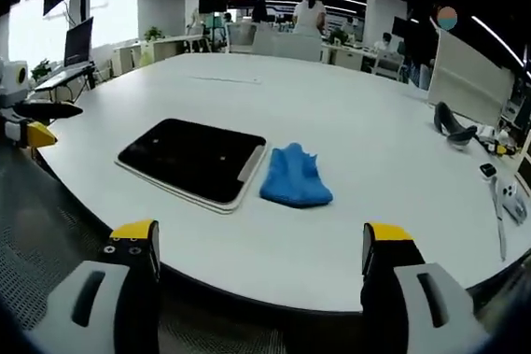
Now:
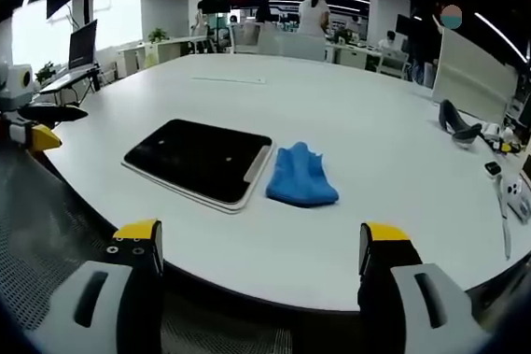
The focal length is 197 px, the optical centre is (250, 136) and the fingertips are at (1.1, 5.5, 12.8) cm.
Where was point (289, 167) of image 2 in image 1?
[283, 167]
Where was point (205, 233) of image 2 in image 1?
[199, 233]
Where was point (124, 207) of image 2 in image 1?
[118, 207]
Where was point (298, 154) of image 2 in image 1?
[292, 155]
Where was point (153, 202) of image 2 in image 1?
[147, 201]
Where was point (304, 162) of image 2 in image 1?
[298, 162]
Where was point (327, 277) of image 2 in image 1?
[321, 279]
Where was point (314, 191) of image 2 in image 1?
[309, 192]
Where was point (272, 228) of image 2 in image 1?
[265, 229]
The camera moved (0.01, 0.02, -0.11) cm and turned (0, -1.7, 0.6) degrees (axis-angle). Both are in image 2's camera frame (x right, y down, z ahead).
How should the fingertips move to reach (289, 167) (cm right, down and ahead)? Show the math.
Match in image 1: (283, 167)
Lens distortion: small
Corrected for the turn = (283, 167) rotated by (0, 1.7, -0.6) degrees = (289, 167)
Shift in x = 289 - 289 = 0 px, too small to triangulate
Depth ≈ 26.1 cm
Right of the camera = (x - centre x) × depth / focal length = (289 - 250) × 26.1 / 197 = 5.2 cm
Down from the camera = (y - centre y) × depth / focal length = (167 - 136) × 26.1 / 197 = 4.1 cm
Offset = (right, down, depth) - fingertips = (5.2, 4.1, 26.1) - (1.1, 5.5, 12.8) = (4.1, -1.4, 13.3) cm
Would the fingertips close on that exact spot? no
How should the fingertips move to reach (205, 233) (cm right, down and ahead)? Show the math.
Match in image 1: (199, 233)
Lens distortion: too large to triangulate
Depth ≈ 19.1 cm
Right of the camera ≈ -4.8 cm
Down from the camera ≈ 10.4 cm
Offset = (right, down, depth) - fingertips = (-4.8, 10.4, 19.1) - (1.1, 5.5, 12.8) = (-5.9, 4.9, 6.3) cm
Would the fingertips close on that exact spot? no
